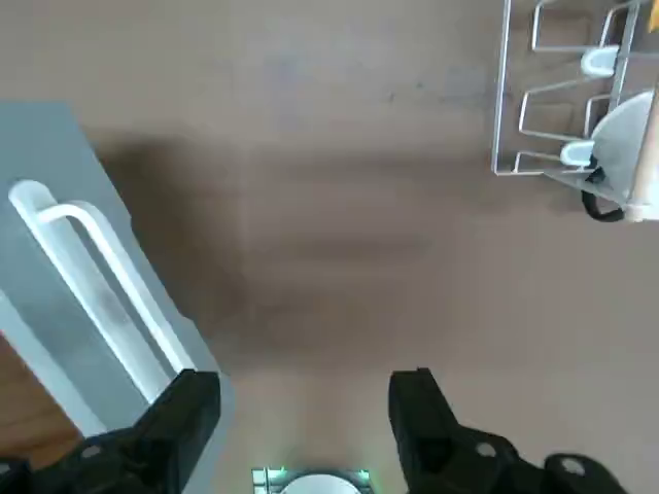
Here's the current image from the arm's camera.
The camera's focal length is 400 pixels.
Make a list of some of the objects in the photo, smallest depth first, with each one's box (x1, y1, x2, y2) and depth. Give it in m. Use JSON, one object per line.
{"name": "white wire dish rack", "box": [491, 0, 659, 189], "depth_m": 0.299}
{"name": "white plate", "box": [591, 92, 653, 198], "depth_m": 0.368}
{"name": "black plastic part", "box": [582, 157, 625, 223], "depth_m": 0.427}

